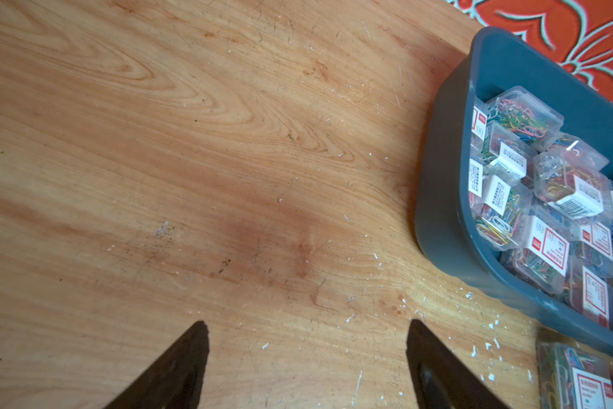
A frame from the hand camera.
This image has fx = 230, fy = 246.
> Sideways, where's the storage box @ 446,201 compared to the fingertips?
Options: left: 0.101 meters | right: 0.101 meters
right: 0.101 meters
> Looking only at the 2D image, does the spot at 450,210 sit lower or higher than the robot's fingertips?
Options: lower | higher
higher
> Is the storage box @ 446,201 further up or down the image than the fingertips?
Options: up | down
up
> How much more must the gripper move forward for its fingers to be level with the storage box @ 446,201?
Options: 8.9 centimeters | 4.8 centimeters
8.9 centimeters
